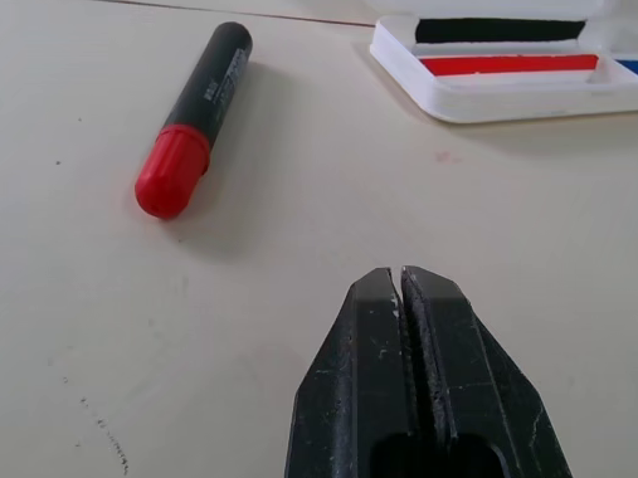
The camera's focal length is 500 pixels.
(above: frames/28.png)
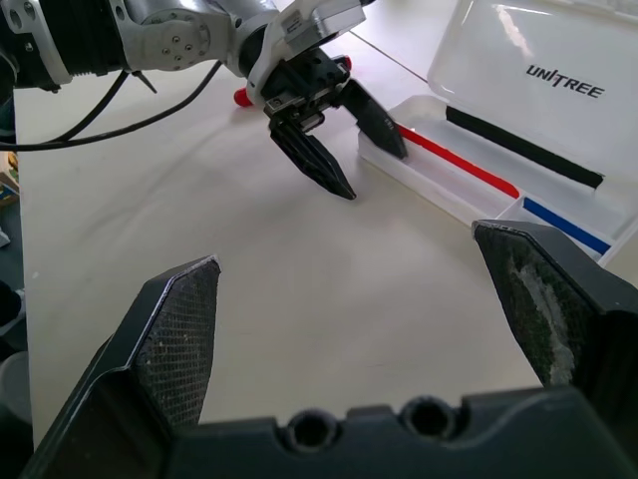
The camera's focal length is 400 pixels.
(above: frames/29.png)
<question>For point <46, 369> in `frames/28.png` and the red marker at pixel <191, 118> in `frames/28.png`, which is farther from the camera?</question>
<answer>the red marker at pixel <191, 118> in `frames/28.png`</answer>
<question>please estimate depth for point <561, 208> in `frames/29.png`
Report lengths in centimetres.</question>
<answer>28.0 centimetres</answer>
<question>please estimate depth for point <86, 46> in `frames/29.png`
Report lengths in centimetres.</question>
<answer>24.2 centimetres</answer>
